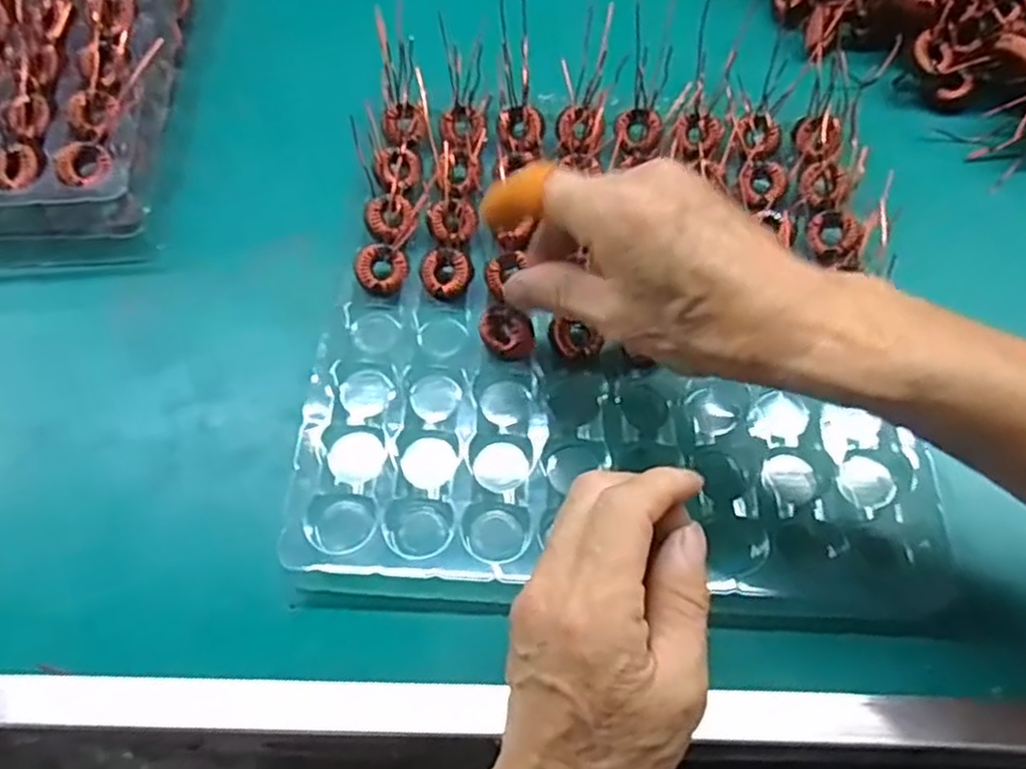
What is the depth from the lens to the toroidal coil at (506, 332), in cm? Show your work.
Opposite edges: (504, 304), (504, 360)
True span across the line of sight: about 2.8 cm
Apparent span = 360 - 304 = 56 px
Focal length: about 740 px
Distance from the camera = focal length * true span / apparent span = 740 * 2.8 / 56 = 37.0 cm
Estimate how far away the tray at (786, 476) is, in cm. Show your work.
Opposite edges: (294, 441), (935, 467)
True span across the line of sight: about 32.2 cm
Apparent span = sqrt((935 - 294)^2 + (467 - 441)^2) = 642 px
Distance from the camera = focal length * true span / apparent span = 740 * 32.2 / 642 = 37.1 cm
